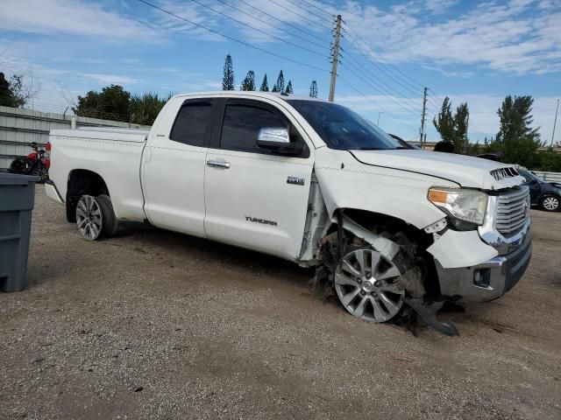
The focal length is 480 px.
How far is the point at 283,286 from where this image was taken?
5.07 metres

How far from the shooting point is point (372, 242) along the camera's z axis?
13.3 feet

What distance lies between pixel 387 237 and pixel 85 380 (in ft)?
8.24

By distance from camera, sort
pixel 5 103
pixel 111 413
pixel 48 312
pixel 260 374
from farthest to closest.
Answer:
1. pixel 5 103
2. pixel 48 312
3. pixel 260 374
4. pixel 111 413

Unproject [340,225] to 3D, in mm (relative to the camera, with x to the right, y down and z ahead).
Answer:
(529, 135, 4230)

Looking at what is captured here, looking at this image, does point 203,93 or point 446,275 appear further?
point 203,93

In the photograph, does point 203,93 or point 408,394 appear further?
point 203,93

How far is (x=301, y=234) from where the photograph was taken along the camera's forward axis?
14.4ft

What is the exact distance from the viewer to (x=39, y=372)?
9.98 feet

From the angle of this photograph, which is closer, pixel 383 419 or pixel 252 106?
pixel 383 419

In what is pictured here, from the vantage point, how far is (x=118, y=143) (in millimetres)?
5938

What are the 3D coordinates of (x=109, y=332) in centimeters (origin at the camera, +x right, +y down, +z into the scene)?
(-131, 94, 368)

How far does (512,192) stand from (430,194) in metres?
0.83

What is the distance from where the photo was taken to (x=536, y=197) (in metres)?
18.0

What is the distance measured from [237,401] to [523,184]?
126 inches

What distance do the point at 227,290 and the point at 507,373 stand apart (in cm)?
260

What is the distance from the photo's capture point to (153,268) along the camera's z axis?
216 inches

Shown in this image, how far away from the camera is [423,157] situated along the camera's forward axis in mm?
3998

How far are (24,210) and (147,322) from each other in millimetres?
1538

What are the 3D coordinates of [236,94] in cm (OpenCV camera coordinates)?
(-48, -124, 518)

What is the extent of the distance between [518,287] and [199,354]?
412cm

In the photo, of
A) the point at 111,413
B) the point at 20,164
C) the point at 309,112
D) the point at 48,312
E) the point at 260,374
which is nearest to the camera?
the point at 111,413

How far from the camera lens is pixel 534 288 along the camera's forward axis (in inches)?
225
